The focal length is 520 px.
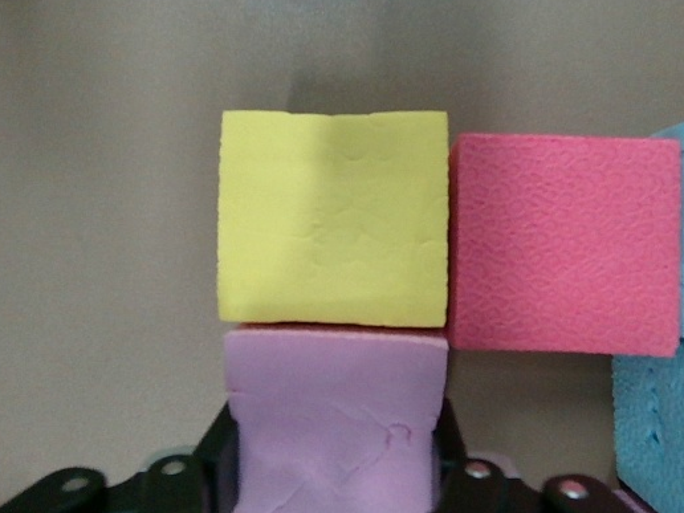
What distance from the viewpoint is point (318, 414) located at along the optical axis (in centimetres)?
13.7

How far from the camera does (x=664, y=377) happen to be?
15.4cm

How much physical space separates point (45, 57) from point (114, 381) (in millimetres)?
130

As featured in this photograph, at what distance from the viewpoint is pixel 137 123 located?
20.4 cm

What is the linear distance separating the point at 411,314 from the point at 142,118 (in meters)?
0.136

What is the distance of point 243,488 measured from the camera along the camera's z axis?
13.8 cm

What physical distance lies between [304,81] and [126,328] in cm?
11.8

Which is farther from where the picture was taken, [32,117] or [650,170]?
[32,117]

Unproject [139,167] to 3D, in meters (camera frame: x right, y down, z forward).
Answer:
(-0.079, -0.035, 0.204)

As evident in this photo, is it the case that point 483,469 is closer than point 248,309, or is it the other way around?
point 483,469

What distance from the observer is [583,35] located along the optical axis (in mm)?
191

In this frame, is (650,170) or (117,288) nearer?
(650,170)

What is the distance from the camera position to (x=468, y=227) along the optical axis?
0.448 ft

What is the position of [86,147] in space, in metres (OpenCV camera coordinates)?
(-0.100, -0.043, 0.206)

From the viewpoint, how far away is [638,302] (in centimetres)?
13.3

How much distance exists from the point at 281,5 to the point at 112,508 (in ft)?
0.580

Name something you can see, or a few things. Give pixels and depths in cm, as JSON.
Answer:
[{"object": "lilac block", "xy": [336, 432], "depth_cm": 13.6}]

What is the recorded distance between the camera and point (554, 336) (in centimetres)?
13.5
